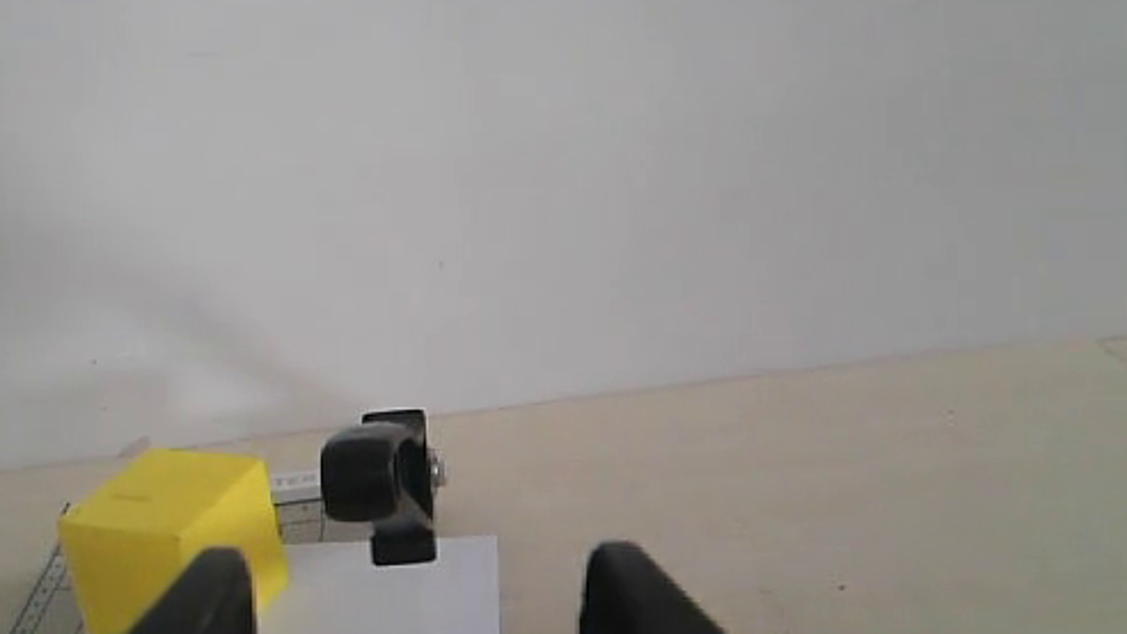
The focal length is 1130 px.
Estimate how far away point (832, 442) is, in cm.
62.3
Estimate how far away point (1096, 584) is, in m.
0.48
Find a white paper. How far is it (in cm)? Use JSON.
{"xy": [358, 628], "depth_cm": 45.9}
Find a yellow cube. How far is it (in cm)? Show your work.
Location: (175, 506)
Endpoints: (68, 563), (275, 513)
Apparent size = √((275 - 68)² + (563 - 513)²) = 213 px
Physical size ≈ 8.4 cm
Distance from the camera = focal length · physical size / apparent size = 1130 · 8.4 / 213 = 44.6 cm
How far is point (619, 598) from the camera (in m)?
0.10
